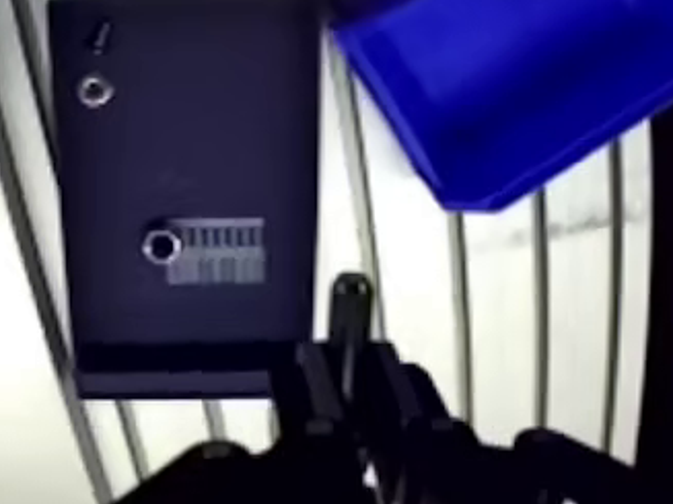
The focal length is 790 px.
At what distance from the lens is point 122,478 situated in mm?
457

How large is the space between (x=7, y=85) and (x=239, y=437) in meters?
0.240

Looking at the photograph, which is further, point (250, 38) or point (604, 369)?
point (604, 369)

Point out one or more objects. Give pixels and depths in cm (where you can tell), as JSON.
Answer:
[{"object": "smaller ring", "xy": [93, 91]}, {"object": "blue bin", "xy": [534, 25], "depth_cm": 39.7}, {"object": "tiny screw", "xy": [101, 36], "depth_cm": 35.6}, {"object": "tray", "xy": [188, 134], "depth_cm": 38.5}]

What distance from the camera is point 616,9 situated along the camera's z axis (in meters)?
0.401

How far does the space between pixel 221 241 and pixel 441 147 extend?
0.123 metres

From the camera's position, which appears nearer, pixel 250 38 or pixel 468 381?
pixel 250 38

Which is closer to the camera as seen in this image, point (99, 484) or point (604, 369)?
point (99, 484)

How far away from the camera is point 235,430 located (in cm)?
45.3

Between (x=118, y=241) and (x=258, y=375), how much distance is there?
10.2cm

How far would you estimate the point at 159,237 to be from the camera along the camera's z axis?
397 millimetres

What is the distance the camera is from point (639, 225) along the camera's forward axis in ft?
1.471

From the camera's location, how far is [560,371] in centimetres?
47.4

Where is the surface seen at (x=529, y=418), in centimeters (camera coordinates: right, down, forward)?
(12.4, 10.3, 48.2)

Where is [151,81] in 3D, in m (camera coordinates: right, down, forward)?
(-0.089, -0.084, 0.373)

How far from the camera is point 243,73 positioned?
0.380m

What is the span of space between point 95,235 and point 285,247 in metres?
0.099

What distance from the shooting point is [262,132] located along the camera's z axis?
391 mm
